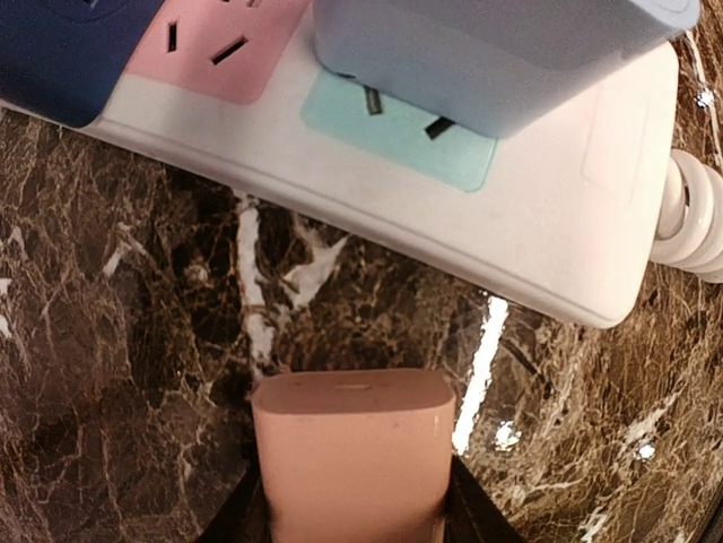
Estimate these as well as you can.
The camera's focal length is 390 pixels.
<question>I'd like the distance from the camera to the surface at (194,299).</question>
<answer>9.4 centimetres.</answer>
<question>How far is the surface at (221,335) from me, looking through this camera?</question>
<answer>9.4 centimetres.</answer>
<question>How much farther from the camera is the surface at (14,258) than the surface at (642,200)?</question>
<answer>2.5 centimetres.</answer>
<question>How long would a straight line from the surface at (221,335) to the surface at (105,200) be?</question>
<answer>5.0 centimetres.</answer>
